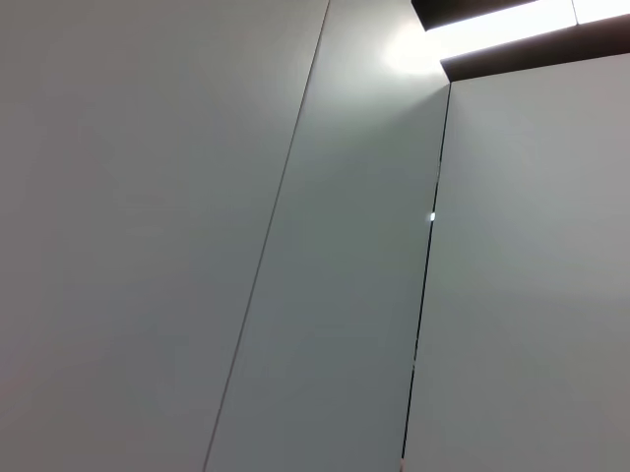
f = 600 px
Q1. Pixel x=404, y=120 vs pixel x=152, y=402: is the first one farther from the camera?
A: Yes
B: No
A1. A

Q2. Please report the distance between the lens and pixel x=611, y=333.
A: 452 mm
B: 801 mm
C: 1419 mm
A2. B

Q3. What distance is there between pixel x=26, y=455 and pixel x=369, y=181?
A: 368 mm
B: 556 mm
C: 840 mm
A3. B

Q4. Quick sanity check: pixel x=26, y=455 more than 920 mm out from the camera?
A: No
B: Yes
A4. A

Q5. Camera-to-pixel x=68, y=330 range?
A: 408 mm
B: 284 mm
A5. A

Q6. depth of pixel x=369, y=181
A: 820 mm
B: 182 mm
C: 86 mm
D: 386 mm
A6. A

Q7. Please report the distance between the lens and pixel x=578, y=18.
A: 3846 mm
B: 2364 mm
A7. B

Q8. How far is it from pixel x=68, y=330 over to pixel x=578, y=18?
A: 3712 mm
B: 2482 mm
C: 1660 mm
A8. B

